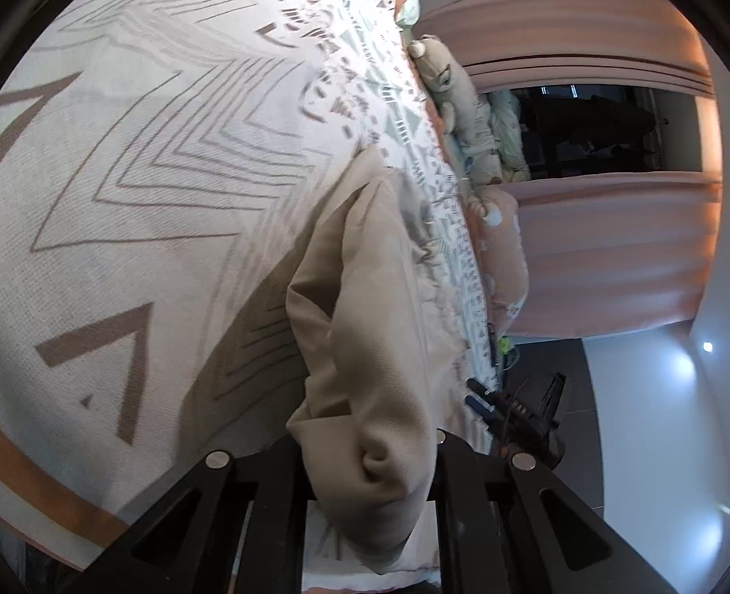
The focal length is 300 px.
### I want to know how far pixel (382, 73) is from the camera. Tell me briefly.
Depth: 36.1 cm.

### Check whether the distance from the camera to pixel (241, 77) exceeds 5.6 cm. Return a boolean.
True

### Pixel (148, 408) — depth? Tell me briefly.
6.4 cm or so.

